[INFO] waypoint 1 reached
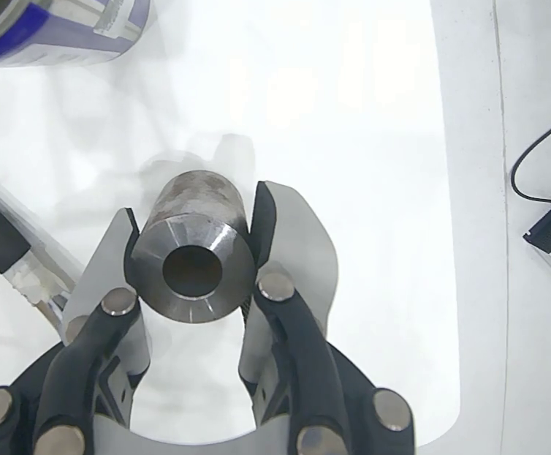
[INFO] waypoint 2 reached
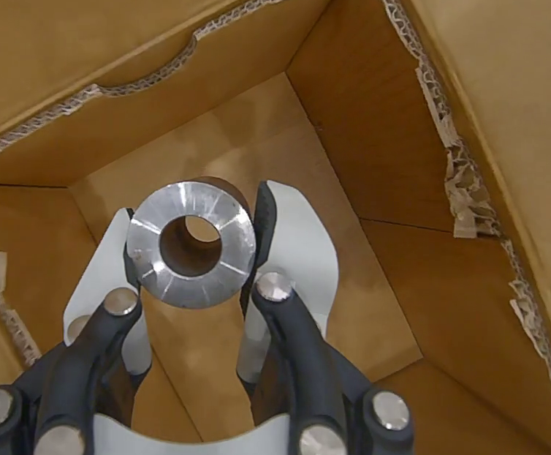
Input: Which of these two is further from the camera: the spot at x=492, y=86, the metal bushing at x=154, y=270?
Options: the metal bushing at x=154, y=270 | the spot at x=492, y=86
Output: the spot at x=492, y=86
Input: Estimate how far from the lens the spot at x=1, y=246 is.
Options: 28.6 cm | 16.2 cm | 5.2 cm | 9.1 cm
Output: 16.2 cm
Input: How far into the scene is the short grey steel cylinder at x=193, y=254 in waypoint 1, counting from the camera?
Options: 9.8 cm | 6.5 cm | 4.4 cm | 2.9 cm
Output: 9.8 cm
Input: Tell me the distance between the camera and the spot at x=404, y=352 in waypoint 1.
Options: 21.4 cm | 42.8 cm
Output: 21.4 cm
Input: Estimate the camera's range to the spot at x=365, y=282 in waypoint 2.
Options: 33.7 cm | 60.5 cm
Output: 33.7 cm
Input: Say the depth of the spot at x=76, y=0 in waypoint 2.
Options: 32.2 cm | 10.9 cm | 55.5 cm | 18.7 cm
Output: 10.9 cm
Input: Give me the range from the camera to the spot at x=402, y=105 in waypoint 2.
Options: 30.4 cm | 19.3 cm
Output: 19.3 cm
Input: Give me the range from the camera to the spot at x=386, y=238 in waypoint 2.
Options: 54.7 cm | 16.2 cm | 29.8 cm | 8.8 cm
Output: 29.8 cm
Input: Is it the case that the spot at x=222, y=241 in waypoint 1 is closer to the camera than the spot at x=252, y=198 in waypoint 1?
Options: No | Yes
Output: Yes
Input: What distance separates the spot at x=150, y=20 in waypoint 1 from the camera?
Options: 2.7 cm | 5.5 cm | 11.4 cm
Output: 11.4 cm
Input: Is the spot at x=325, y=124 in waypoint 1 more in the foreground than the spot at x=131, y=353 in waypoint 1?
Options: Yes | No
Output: No
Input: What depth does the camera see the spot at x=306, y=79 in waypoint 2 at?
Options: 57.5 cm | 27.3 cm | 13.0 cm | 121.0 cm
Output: 27.3 cm
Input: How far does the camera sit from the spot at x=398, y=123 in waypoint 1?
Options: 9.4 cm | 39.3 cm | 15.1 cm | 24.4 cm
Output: 15.1 cm
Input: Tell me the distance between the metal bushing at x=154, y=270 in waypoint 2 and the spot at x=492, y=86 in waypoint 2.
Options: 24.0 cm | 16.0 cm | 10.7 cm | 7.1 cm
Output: 16.0 cm
